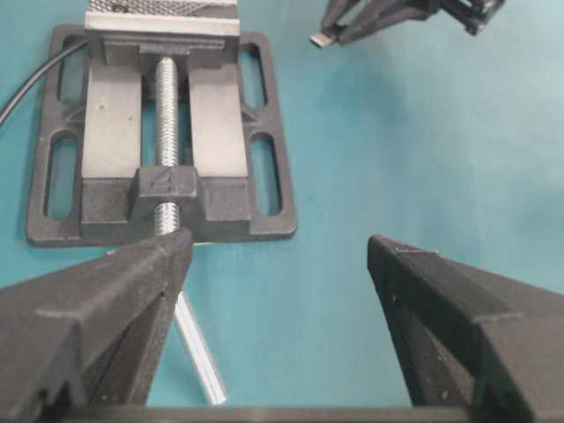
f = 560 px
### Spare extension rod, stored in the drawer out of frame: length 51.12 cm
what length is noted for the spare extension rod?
The spare extension rod is noted as 51.12 cm long.

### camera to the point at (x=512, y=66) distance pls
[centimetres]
Roughly 48.4 centimeters from the viewpoint.

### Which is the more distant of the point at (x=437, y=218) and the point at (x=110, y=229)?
The point at (x=437, y=218) is farther.

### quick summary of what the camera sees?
A grey metal vise with a long screw sits at the upper left of a teal surface, with a dark cable beside it, part of a dark object at the top right, and two dark gripper fingers in the foreground.

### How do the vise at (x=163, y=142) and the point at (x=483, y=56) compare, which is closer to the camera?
The vise at (x=163, y=142) sits closer.

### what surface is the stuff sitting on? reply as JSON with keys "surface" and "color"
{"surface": "flat tabletop or mat", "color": "blue-green"}

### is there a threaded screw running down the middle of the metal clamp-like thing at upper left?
Yes, a threaded screw runs down its middle.

